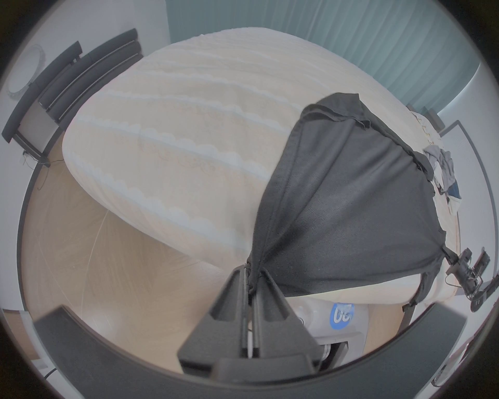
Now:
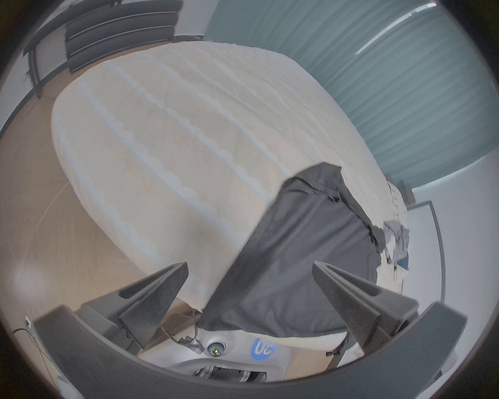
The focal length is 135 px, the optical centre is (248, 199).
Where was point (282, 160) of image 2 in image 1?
[292, 98]
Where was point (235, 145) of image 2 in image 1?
[238, 98]
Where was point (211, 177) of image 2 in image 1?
[224, 129]
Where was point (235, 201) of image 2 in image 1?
[257, 143]
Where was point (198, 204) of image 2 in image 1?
[219, 154]
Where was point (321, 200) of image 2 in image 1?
[349, 126]
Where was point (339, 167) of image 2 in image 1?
[356, 95]
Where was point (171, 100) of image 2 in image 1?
[164, 89]
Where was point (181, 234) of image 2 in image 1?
[209, 188]
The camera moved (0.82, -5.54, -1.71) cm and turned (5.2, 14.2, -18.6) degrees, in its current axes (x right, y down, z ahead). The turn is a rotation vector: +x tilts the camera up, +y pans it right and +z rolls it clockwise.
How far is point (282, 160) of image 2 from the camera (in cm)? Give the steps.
Match in image 1: (292, 98)
Lens distortion: too large to triangulate
Depth by eye ≈ 23.7 cm
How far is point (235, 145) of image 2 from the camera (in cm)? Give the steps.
Match in image 1: (238, 98)
Lens distortion: too large to triangulate
Depth by eye ≈ 20.0 cm
